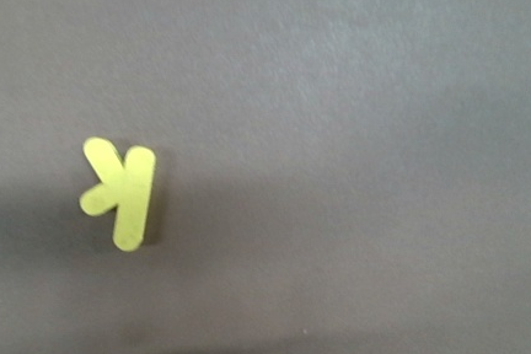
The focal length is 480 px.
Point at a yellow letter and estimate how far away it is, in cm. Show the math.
Position in the image: (124, 188)
Opposite edges: (88, 190), (148, 200)
Size in the image = √((148 - 88)² + (200 - 190)²) = 61 px
Physical size ≈ 1.9 cm
Distance from the camera = focal length × physical size / size in the image = 480 × 1.9 / 61 = 15.0 cm
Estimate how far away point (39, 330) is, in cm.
16.7
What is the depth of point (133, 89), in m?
0.152
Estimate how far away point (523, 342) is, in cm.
16.7
